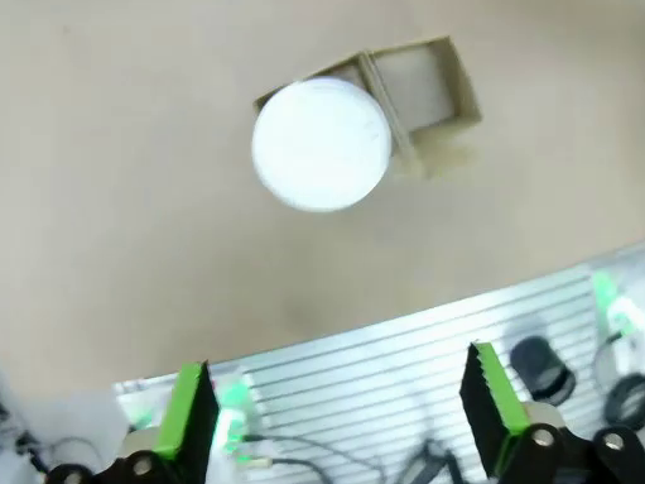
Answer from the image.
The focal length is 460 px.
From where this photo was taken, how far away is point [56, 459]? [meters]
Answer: Along the camera's viewing axis, point [56, 459] is 1.725 m out.
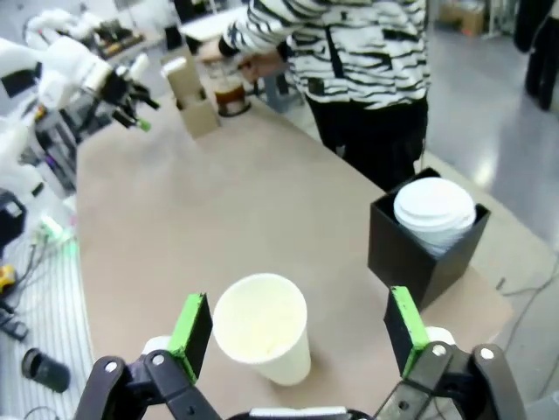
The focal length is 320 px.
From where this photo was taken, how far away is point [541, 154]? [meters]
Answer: Along the camera's viewing axis, point [541, 154] is 1.680 m out.
